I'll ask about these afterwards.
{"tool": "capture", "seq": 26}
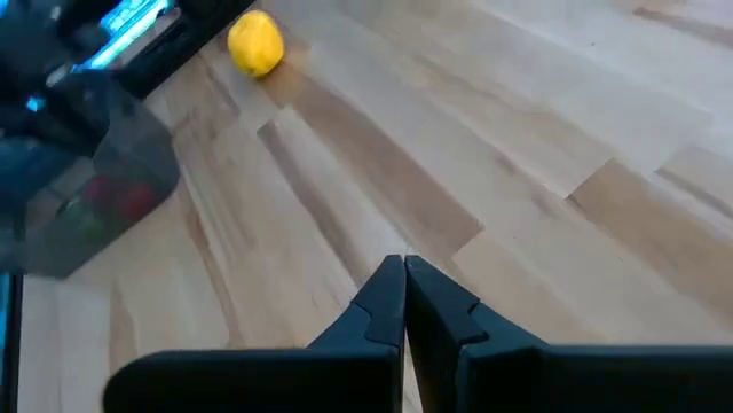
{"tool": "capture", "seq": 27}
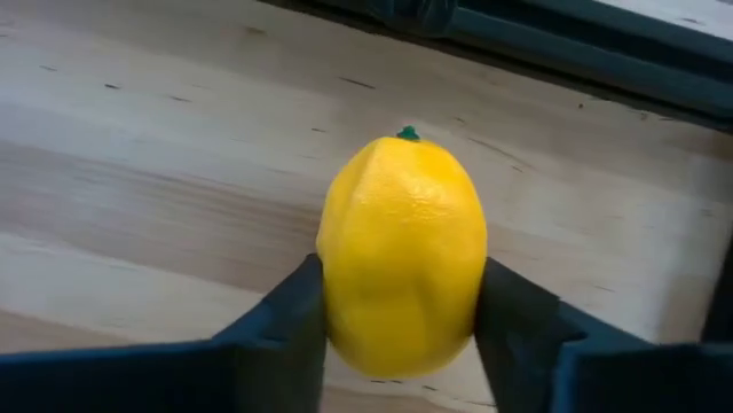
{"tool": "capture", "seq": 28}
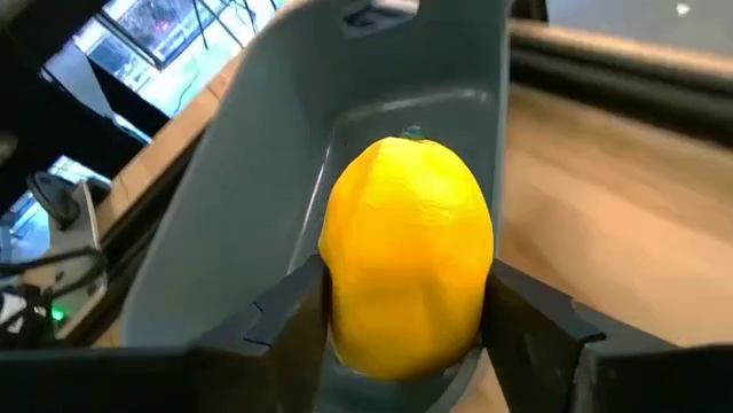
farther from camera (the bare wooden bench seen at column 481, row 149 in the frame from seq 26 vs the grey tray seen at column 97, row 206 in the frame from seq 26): The grey tray
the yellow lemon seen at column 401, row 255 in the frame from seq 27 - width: 4.2 centimetres
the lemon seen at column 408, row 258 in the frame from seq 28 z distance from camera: 8.4 centimetres
